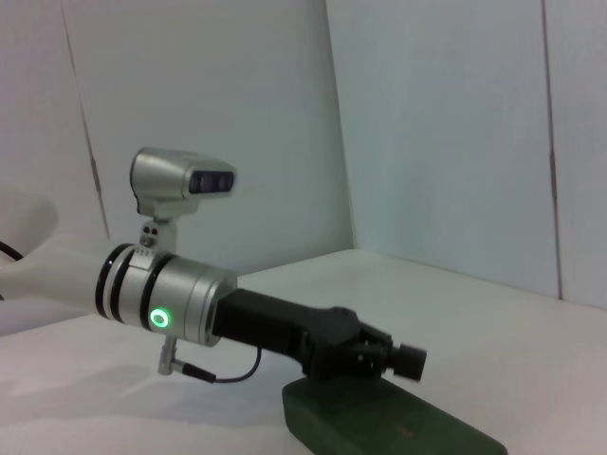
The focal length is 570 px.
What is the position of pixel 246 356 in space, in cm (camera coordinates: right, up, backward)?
(-6.2, -12.5, -56.3)

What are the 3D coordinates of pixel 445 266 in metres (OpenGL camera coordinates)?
(0.178, -0.050, -0.756)

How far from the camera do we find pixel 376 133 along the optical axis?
81.5 cm

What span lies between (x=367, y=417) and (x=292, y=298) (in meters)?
0.356

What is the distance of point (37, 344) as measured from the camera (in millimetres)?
658

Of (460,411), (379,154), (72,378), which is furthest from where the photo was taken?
(379,154)

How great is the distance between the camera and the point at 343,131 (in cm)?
88.5

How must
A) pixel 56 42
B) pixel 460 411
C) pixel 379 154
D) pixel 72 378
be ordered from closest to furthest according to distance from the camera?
pixel 460 411, pixel 72 378, pixel 56 42, pixel 379 154

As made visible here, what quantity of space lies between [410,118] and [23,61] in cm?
46.5

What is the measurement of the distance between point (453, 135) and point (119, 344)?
44.9cm

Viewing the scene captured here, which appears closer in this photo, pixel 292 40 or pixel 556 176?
pixel 556 176

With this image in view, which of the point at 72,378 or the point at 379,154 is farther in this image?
the point at 379,154

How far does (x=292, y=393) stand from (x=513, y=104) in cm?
37.7

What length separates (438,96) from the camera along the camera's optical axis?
2.251ft

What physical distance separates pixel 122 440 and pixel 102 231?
1.187ft

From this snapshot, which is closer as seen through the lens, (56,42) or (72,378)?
(72,378)

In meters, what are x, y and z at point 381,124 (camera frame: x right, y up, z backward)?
(0.100, 0.145, -0.798)

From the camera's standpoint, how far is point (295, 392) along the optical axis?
41.7cm

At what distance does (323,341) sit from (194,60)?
521mm

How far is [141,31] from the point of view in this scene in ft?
2.367

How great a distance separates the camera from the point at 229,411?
0.461m

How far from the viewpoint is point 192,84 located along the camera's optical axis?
2.508 feet

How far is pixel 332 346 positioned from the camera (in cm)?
36.2
